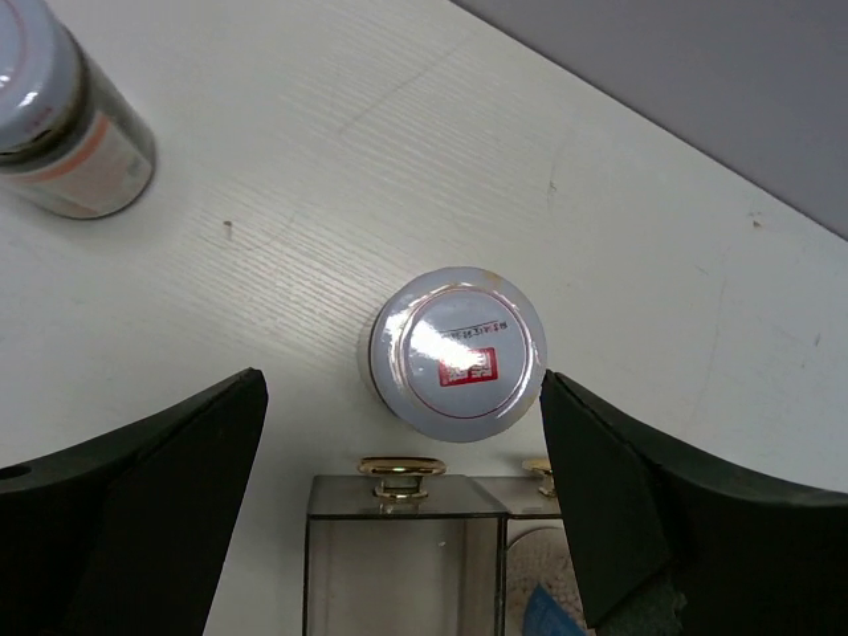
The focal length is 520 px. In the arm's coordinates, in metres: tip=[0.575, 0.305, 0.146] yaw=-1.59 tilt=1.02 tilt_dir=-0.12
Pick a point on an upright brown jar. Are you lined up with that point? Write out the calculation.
Upright brown jar: pixel (456, 350)
Going straight down, the gripper lands at: (392, 383)
Offset right in the image: about 0.022 m
Offset up in the image: about 0.012 m
Image right, in the arm's axes = (cos(yaw), sin(yaw)) = (cos(-1.59), sin(-1.59)) = (-0.019, -1.000)
Image up, in the arm's axes = (-sin(yaw), cos(yaw)) = (1.000, -0.019)
Move = offset right * image right + offset up * image up = 0.022 * (-0.019, -1.000) + 0.012 * (1.000, -0.019) = (0.012, -0.022) m
New position = tip + move = (0.575, 0.305) + (0.012, -0.022) = (0.587, 0.283) m
Length of the move = sqrt(0.012^2 + (-0.022)^2) = 0.025 m
Lined up (within 0.02 m)? 0.025 >= 0.02, so no
